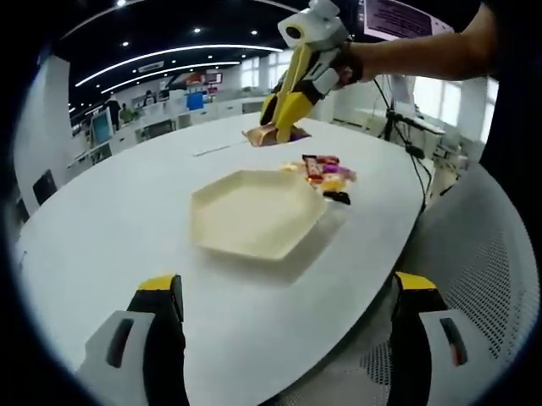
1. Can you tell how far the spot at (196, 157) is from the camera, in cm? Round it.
It's about 50 cm away.
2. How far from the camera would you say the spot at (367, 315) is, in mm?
153 mm or so.
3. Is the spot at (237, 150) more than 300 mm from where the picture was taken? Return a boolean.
true
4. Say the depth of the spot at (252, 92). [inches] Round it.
Estimated at 158 in.
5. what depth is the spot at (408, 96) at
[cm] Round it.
It's about 72 cm away.
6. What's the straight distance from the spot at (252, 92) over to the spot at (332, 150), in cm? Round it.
About 449 cm apart.
